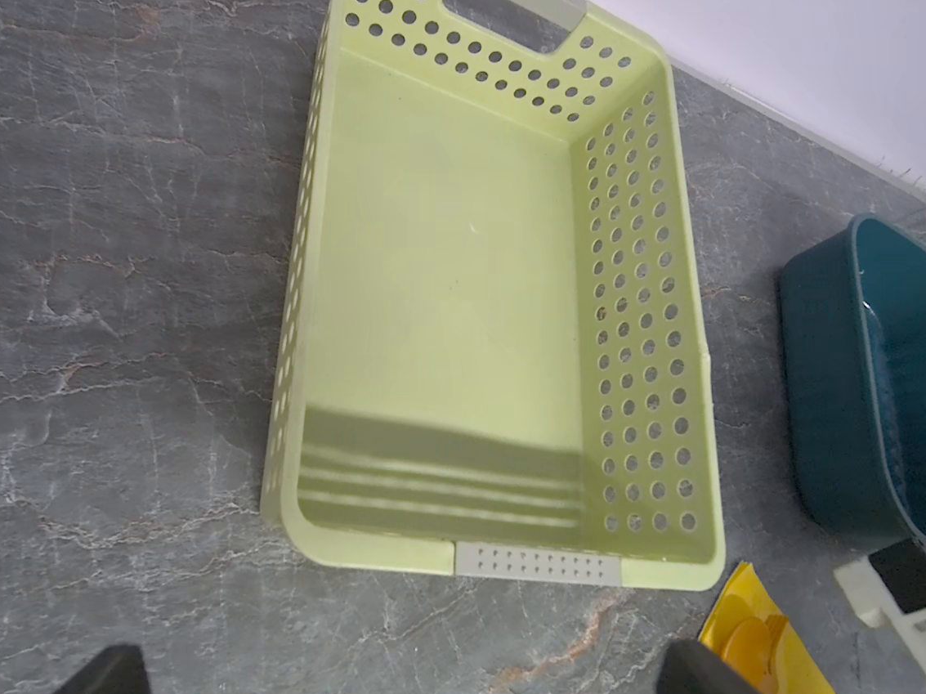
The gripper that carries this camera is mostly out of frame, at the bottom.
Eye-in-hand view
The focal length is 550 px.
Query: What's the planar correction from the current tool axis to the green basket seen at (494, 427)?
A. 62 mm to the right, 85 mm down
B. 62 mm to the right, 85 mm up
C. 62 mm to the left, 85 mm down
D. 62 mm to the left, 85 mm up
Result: A
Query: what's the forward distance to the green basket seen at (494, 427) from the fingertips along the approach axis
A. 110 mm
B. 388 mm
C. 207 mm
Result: C
